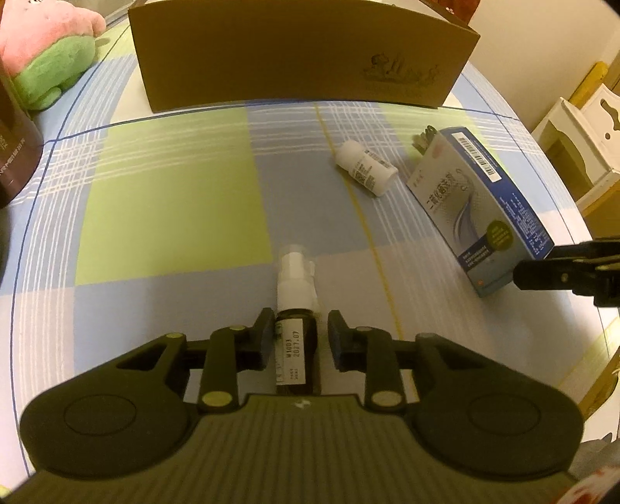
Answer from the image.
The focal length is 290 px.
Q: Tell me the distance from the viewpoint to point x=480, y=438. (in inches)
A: 1.6 inches
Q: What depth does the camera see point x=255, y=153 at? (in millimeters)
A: 236 millimeters
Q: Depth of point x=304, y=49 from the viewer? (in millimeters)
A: 219 millimeters
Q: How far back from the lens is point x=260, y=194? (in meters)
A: 0.217 meters
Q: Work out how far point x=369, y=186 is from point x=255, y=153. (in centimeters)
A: 9.9 centimeters
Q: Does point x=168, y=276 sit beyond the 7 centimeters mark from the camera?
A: Yep
